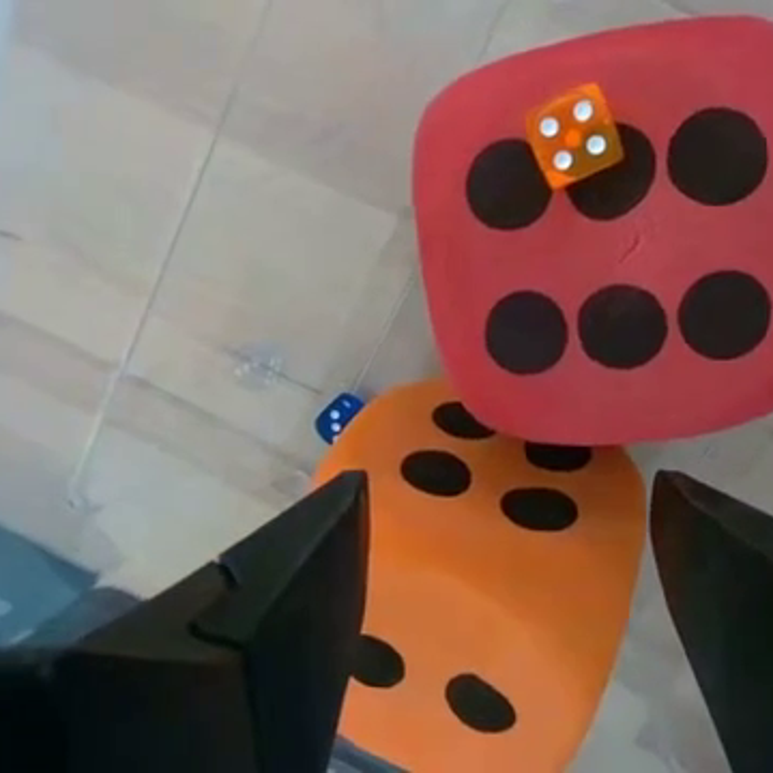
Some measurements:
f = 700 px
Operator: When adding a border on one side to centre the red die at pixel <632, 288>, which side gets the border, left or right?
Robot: right
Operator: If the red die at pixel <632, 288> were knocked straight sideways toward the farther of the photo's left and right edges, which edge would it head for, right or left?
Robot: left
